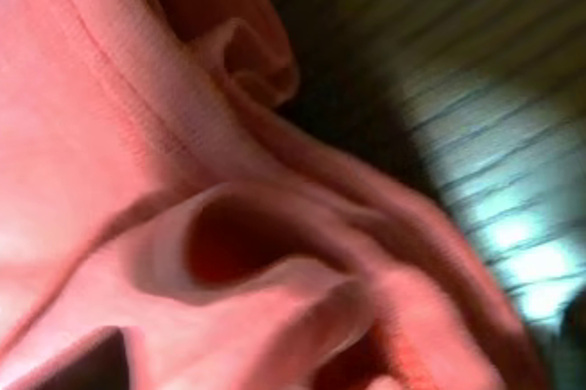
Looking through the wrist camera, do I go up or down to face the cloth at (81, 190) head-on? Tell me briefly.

Up.

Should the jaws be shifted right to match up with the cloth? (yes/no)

No.

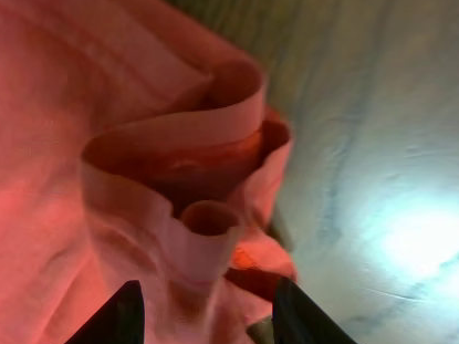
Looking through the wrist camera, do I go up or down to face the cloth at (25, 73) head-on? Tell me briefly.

Up.

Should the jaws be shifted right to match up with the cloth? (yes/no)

No.

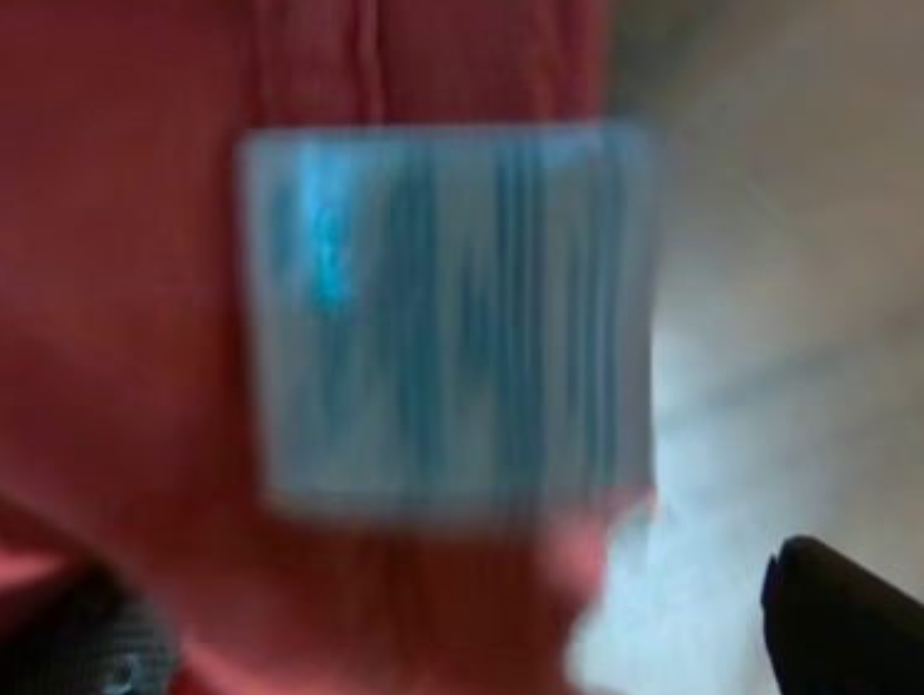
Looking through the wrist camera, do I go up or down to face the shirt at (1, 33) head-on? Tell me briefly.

Up.

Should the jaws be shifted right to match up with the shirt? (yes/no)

No.

